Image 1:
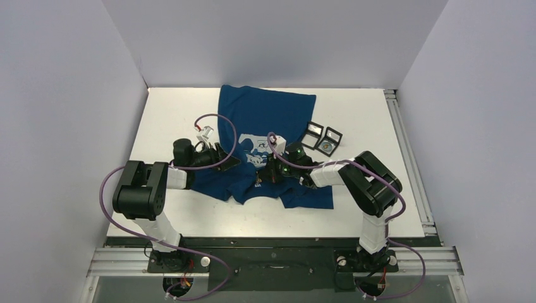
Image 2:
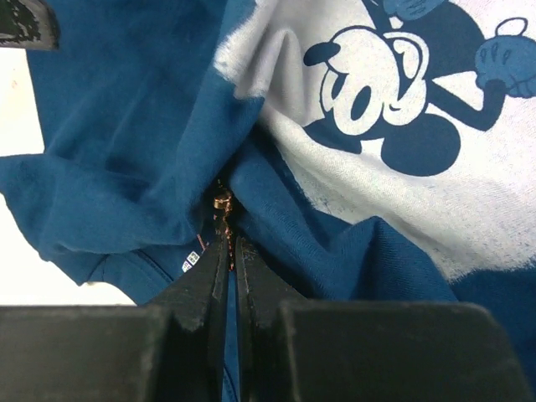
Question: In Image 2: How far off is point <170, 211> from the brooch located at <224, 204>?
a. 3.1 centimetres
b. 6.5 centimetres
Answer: a

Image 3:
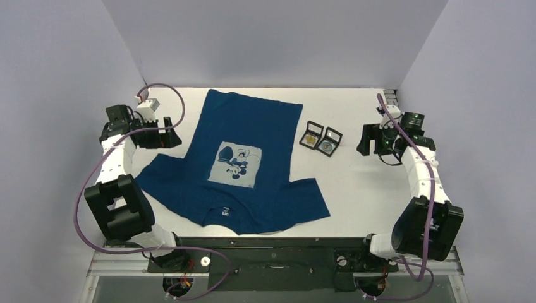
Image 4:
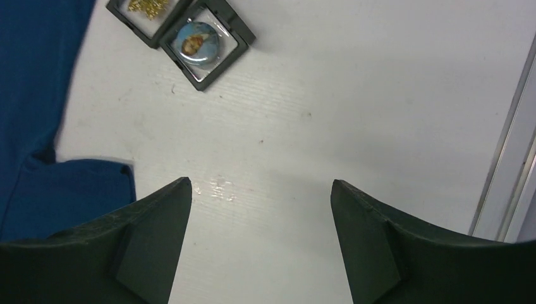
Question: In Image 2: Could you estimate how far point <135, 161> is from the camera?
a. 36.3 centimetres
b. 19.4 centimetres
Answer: b

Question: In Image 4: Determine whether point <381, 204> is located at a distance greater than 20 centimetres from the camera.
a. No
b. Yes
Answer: a

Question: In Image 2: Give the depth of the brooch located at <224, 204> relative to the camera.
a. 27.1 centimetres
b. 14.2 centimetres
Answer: b

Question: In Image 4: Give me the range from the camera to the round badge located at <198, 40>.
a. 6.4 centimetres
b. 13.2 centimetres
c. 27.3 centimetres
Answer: c

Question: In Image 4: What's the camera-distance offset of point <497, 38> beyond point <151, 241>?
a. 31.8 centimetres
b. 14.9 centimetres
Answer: b

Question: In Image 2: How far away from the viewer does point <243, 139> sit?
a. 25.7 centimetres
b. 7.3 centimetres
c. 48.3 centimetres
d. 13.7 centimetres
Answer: d

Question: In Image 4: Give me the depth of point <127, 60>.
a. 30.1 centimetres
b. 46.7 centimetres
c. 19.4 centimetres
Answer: a

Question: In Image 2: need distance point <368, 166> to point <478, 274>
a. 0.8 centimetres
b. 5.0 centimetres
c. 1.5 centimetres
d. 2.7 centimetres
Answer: b

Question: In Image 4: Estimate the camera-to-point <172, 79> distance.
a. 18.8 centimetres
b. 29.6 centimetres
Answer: b

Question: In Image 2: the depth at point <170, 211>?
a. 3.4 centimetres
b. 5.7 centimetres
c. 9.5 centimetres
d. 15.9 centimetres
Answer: d

